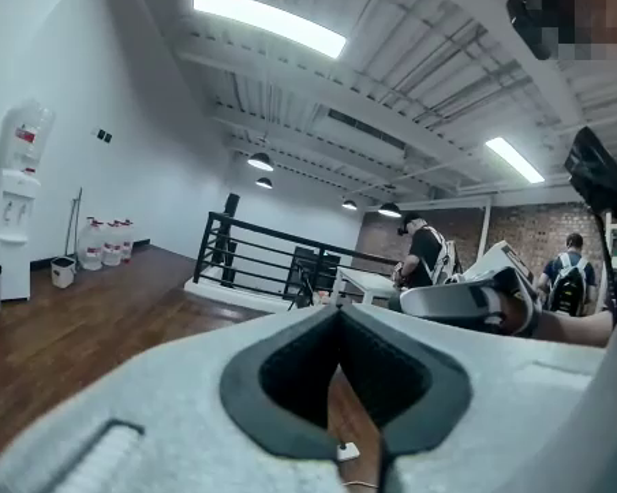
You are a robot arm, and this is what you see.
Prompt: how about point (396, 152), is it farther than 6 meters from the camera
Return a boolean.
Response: False

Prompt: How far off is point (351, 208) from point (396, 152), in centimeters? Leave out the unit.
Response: 218.4

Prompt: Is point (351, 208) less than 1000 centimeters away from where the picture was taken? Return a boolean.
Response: True

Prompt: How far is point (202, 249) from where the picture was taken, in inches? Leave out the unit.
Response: 91.5

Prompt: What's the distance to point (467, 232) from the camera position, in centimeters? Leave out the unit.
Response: 326.9

